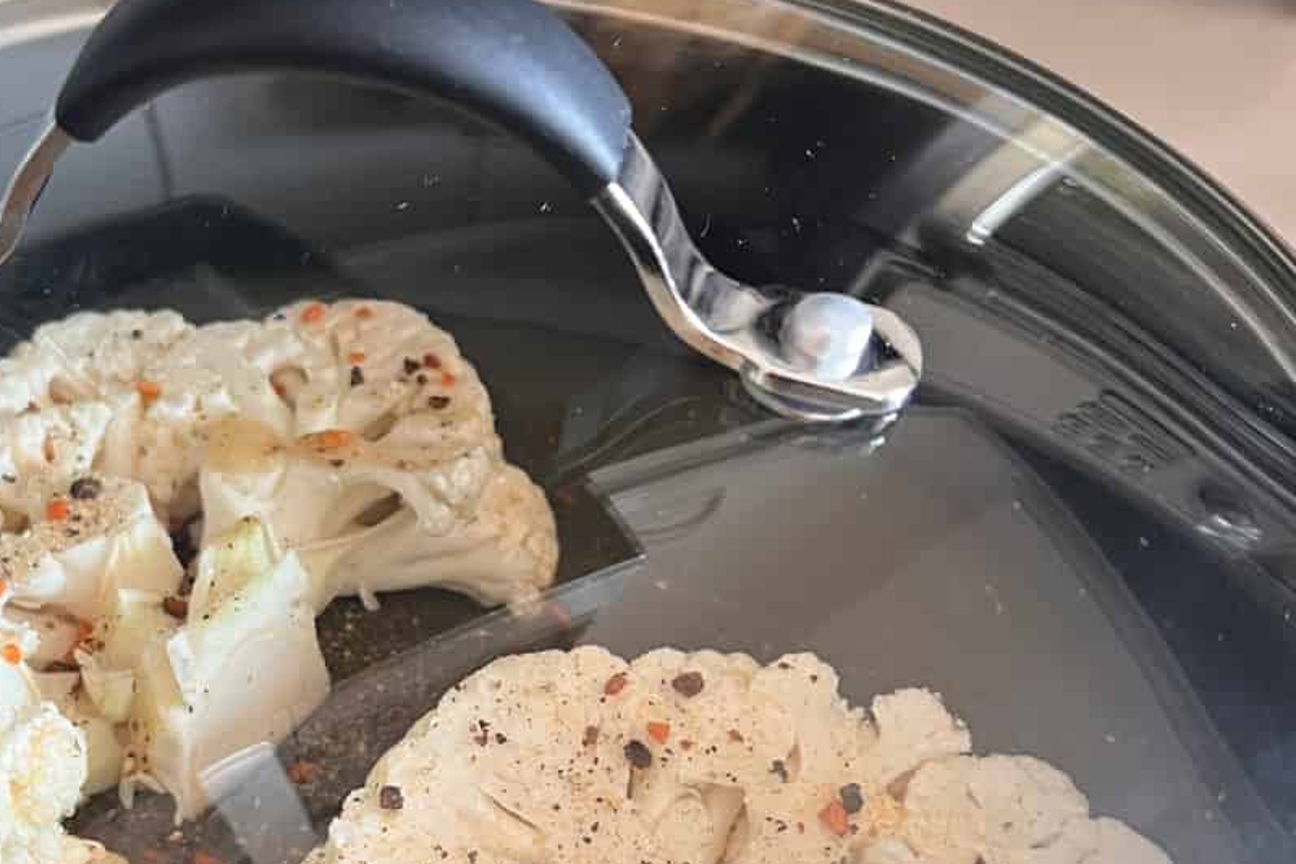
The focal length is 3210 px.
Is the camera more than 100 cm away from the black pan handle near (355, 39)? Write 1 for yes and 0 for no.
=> 0
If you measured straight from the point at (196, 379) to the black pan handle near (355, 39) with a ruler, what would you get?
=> Around 8.0 cm, point to point.
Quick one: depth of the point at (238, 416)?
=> 52.4 cm, roughly.
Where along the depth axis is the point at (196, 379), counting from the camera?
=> 52.9 cm or so.
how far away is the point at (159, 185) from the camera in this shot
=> The camera is 57.8 cm from the point at (159, 185).
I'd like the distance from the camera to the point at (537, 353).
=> The point at (537, 353) sits about 55.0 cm away.
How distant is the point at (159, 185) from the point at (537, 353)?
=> Best guess: 7.9 cm.
